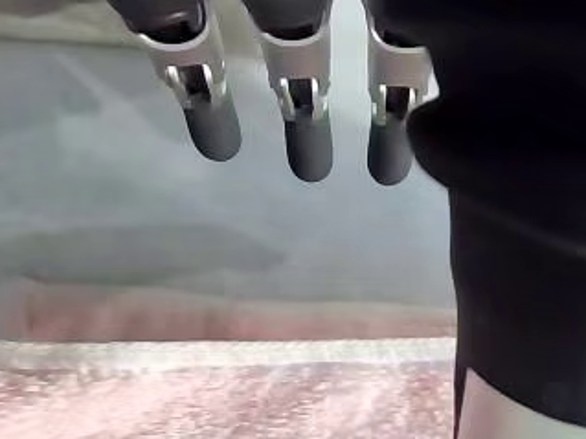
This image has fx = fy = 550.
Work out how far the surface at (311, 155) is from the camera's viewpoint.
19 centimetres, roughly.
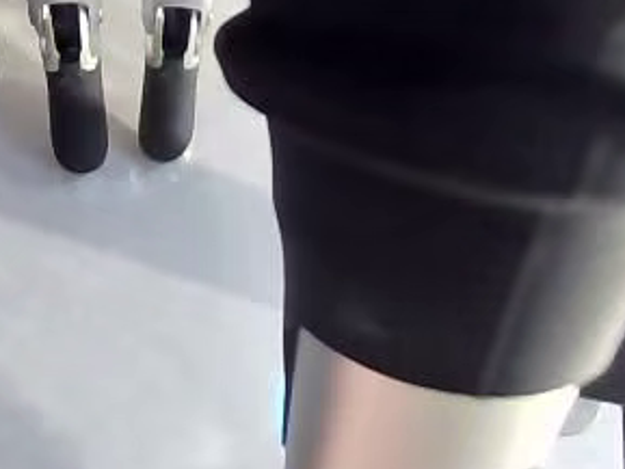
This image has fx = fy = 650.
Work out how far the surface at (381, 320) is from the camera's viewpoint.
6 centimetres, roughly.
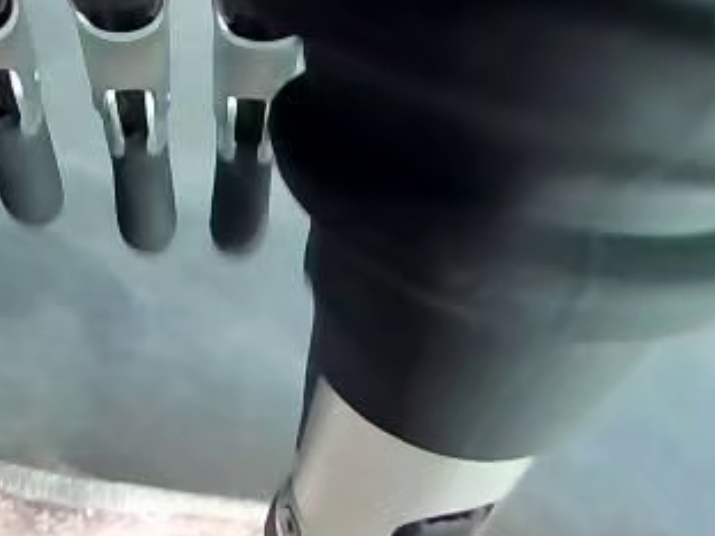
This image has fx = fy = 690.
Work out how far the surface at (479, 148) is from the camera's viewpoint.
6 centimetres, roughly.
